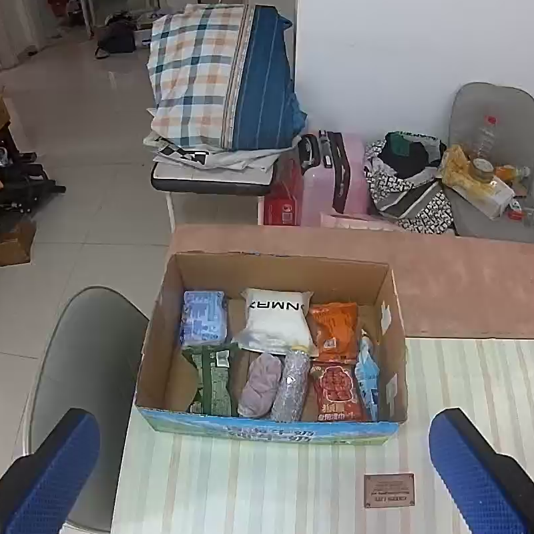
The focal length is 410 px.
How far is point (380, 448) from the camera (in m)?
0.544
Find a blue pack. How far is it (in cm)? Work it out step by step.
Position in the image: (203, 309)
Opposite edges: (181, 319), (226, 319)
Apparent size = 226 - 181 = 45 px
Actual size ~ 7.2 cm
Distance = focal length * actual size / apparent size = 410 * 7.2 / 45 = 65.6 cm
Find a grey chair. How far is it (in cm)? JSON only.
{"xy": [80, 372], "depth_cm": 53.3}
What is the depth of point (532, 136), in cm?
121.9
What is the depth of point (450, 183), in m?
1.290
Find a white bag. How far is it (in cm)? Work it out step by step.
Position in the image: (275, 310)
Opposite edges: (274, 353), (279, 291)
Apparent size = sqrt((279 - 274)**2 + (353 - 291)**2) = 62 px
Actual size ~ 9.8 cm
Distance = focal length * actual size / apparent size = 410 * 9.8 / 62 = 64.8 cm
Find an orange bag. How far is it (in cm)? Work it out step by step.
Position in the image: (334, 329)
Opposite edges: (315, 334), (359, 331)
Apparent size = sqrt((359 - 315)**2 + (334 - 331)**2) = 44 px
Actual size ~ 6.7 cm
Distance = focal length * actual size / apparent size = 410 * 6.7 / 44 = 62.4 cm
